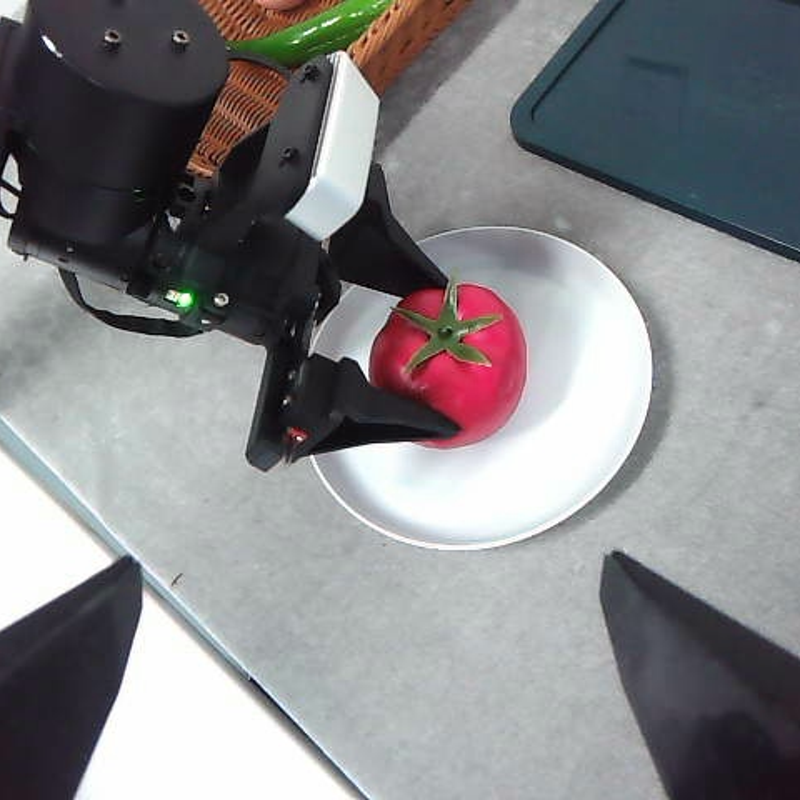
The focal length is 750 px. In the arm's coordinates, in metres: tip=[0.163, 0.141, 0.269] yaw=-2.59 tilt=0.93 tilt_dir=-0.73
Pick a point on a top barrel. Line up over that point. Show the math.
Top barrel: pixel (117, 85)
Spot straight below the gripper: (573, 727)
Offset right in the image ≈ -0.075 m
Offset up in the image ≈ 0.144 m
Image right, in the arm's axes = (cos(yaw), sin(yaw)) = (cos(-2.59), sin(-2.59)) = (-0.852, -0.524)
Image up, in the arm's axes = (-sin(yaw), cos(yaw)) = (0.524, -0.852)
Move = offset right * image right + offset up * image up = -0.075 * (-0.852, -0.524) + 0.144 * (0.524, -0.852) = (0.139, -0.083) m
Goal = tip + move = (0.163, 0.141) + (0.139, -0.083) = (0.302, 0.058) m
Distance to move = sqrt(0.139^2 + (-0.083)^2) = 0.162 m
Lined up before moving (within 0.02 m)? 0.162 >= 0.02, so no
